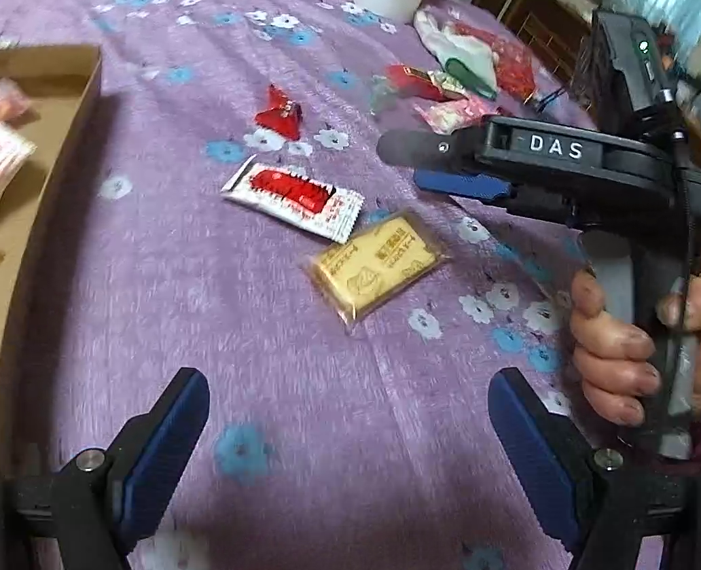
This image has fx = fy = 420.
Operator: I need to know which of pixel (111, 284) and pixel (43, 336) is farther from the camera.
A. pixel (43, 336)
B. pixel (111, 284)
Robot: B
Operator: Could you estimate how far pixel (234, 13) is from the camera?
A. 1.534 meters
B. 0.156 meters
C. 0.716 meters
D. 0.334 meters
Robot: D
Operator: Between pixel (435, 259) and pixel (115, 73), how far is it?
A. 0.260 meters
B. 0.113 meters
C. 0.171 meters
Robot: A
